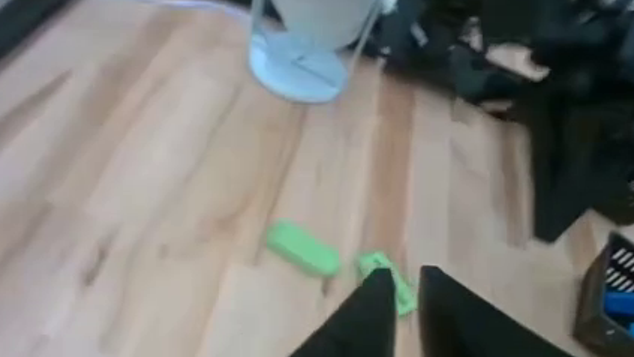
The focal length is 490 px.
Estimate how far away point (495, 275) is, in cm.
44.3
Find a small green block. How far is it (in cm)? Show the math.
Pixel: (291, 242)
Opposite edges: (270, 229), (336, 271)
Size in the image = √((336 − 270)² + (271 − 229)²) = 78 px
Actual size ≈ 6.0 cm
Depth = focal length × actual size ÷ size in the image = 490 × 6.0 ÷ 78 = 37.7 cm
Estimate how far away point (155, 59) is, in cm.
45.1
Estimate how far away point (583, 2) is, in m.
0.217
